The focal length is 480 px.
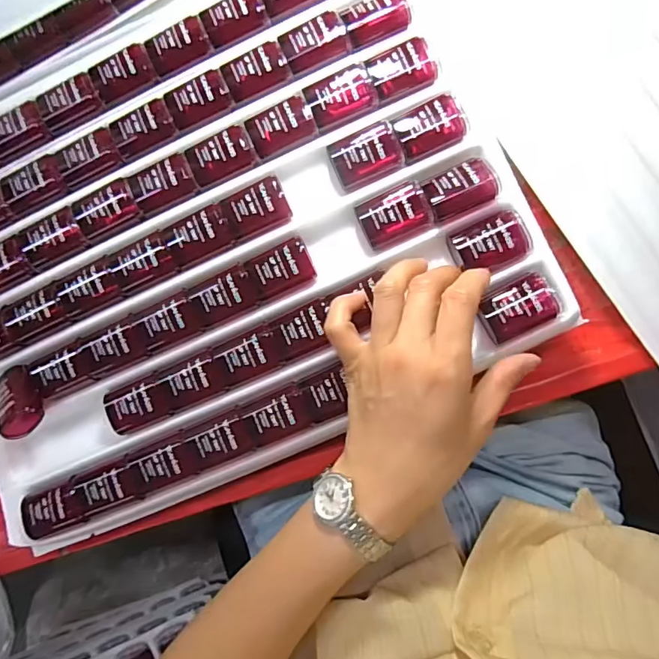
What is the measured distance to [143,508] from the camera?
33.4 cm

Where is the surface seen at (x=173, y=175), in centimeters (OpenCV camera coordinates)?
(-10.3, -10.2, 31.1)

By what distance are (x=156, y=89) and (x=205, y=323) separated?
164 mm

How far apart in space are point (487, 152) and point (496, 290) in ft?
0.29

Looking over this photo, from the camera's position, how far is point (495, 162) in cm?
30.2

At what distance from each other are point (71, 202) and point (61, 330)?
0.09 metres

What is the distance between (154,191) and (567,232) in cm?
27.3

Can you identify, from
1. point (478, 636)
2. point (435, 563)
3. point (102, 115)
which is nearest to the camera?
point (478, 636)

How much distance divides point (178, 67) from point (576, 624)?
40.8 cm

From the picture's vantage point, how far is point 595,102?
0.32 meters

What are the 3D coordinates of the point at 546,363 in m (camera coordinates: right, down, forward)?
(0.146, 0.022, 0.332)

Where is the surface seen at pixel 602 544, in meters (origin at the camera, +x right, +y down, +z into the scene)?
(0.166, 0.130, 0.307)

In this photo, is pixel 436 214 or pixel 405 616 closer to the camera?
pixel 405 616

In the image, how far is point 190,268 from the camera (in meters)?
0.32

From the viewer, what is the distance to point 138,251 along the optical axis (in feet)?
1.03

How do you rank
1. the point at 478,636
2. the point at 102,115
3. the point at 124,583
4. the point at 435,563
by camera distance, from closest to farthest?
the point at 478,636 → the point at 435,563 → the point at 102,115 → the point at 124,583

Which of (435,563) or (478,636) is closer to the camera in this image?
(478,636)

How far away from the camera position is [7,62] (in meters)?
0.36

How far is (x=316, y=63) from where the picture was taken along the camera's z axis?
12.16 inches

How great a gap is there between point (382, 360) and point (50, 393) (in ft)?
0.76

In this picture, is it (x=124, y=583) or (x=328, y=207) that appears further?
(x=124, y=583)

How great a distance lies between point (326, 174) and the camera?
317mm

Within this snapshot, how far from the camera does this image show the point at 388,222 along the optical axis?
29.6 cm
